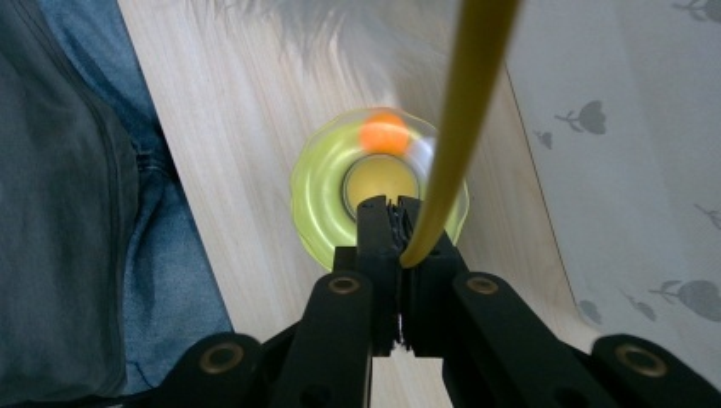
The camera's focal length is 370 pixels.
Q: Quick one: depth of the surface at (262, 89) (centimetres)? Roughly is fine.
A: 27 cm
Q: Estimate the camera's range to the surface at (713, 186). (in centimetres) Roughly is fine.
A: 14 cm
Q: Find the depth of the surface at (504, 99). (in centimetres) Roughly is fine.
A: 28 cm
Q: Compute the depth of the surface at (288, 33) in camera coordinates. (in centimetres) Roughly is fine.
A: 27 cm
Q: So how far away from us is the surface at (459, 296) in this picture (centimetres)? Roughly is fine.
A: 7 cm
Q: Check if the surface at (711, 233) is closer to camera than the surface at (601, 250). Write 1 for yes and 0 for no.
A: 1
